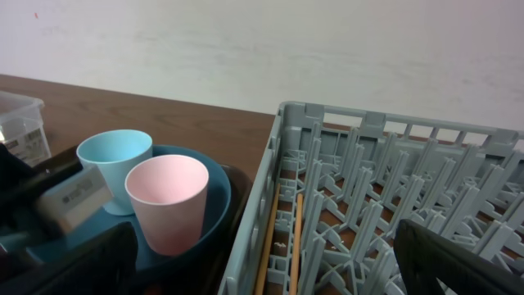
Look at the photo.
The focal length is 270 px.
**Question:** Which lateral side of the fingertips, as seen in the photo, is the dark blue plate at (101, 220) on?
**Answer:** left

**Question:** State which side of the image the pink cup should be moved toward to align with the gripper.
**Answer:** right

